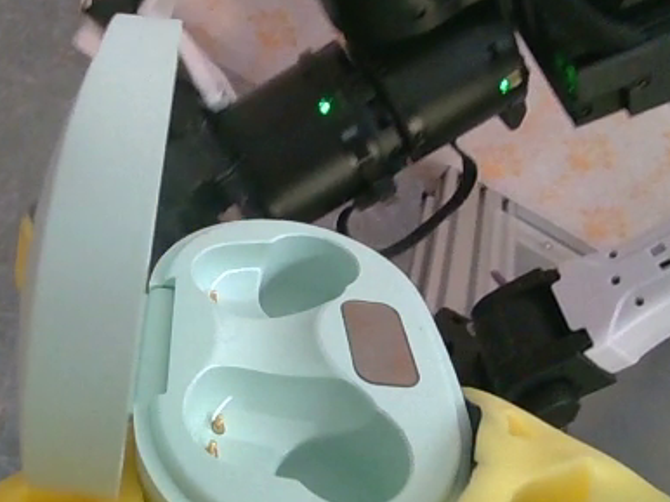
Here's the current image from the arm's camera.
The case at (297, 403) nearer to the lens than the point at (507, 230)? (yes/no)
Yes

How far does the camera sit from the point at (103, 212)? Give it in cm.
Roughly 6.1cm

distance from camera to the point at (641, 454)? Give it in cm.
Roughly 63.4cm

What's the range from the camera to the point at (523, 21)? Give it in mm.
Roughly 232mm

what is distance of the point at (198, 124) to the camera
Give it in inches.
Roughly 8.7in

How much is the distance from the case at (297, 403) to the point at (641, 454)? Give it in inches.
Roughly 25.0in

